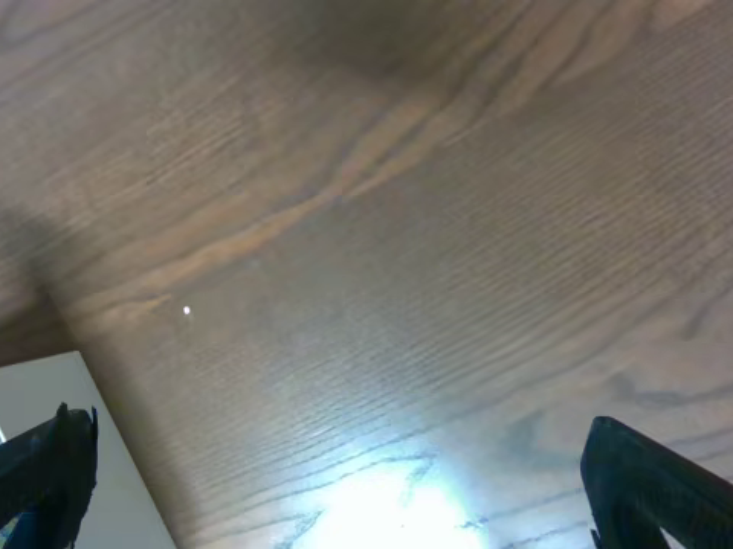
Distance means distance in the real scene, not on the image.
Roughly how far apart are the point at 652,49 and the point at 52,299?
0.448 metres

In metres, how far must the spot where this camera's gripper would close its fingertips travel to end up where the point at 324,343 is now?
0.246

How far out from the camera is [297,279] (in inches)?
13.41

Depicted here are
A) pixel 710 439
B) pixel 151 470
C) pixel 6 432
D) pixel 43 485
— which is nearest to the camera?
pixel 43 485

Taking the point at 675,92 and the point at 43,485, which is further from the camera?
the point at 675,92

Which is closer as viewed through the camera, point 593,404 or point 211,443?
point 593,404

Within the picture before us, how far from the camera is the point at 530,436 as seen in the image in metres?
0.326

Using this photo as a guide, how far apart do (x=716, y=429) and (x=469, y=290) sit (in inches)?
6.73

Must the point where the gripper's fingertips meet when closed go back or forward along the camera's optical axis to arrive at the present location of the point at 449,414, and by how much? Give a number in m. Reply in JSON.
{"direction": "forward", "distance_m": 0.236}

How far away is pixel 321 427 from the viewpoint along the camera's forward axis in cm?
33.9

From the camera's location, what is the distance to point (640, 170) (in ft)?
1.048

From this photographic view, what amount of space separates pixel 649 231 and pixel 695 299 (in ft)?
0.165

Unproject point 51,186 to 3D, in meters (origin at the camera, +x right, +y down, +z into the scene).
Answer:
(-0.239, -0.066, 0.359)

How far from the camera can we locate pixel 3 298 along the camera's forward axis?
0.362 metres

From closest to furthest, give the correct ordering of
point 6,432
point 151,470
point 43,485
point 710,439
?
point 43,485 → point 6,432 → point 710,439 → point 151,470

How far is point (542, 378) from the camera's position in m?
0.325

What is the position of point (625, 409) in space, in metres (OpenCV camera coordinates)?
(0.162, 0.085, 0.320)

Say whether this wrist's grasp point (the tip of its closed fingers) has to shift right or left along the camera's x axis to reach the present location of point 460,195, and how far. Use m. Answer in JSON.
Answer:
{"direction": "right", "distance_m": 0.067}

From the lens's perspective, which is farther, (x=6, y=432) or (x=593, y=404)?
(x=593, y=404)

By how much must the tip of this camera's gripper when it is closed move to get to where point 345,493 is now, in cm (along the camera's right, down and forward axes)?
(-0.9, 11.5, 24.3)

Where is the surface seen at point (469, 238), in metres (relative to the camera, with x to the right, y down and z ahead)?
(0.067, -0.024, 0.330)

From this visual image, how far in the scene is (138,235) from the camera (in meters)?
0.352

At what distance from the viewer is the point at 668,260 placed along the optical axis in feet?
1.043

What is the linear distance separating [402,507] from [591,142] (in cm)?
26.9

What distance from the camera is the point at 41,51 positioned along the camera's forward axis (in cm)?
35.9

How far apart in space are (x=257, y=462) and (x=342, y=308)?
0.125m

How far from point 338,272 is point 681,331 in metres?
0.219
